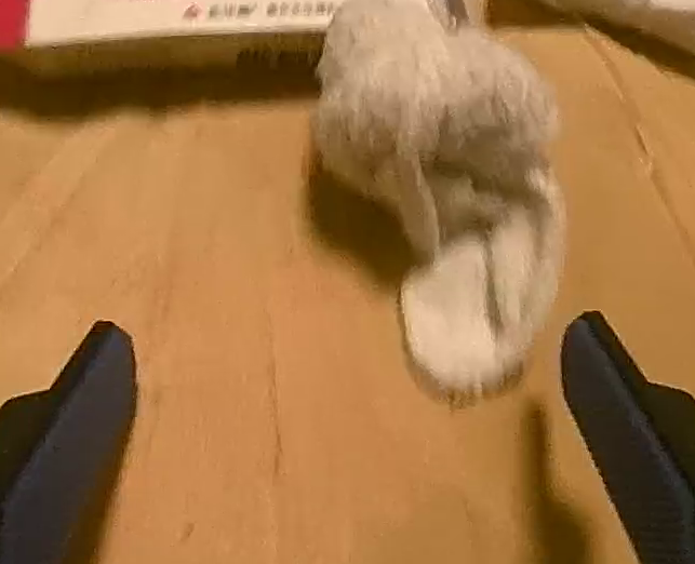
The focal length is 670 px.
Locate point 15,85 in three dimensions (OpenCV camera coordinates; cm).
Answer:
(-8.0, -4.4, 13.9)

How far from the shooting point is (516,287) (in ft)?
0.428

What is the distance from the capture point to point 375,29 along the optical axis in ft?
0.411

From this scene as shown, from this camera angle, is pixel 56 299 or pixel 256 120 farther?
pixel 256 120

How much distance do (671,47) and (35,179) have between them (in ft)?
0.627

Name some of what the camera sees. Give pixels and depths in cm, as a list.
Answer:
- crumpled grey-white tissue wad [442, 142]: 12.2 cm

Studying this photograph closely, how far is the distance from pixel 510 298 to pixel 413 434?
0.109 feet

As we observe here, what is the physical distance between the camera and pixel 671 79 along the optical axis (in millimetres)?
180

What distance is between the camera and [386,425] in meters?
0.124

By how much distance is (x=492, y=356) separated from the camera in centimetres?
12.8

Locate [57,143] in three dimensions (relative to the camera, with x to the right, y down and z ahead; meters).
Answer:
(-0.065, -0.029, 0.135)

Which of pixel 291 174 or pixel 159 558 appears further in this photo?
pixel 291 174

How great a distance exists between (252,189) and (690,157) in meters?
0.120

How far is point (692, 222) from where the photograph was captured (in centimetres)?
15.5

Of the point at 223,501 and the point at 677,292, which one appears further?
the point at 677,292

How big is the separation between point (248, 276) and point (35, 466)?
6.1 cm

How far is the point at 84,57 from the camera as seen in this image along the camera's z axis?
0.449 feet

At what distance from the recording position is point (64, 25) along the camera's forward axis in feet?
0.431
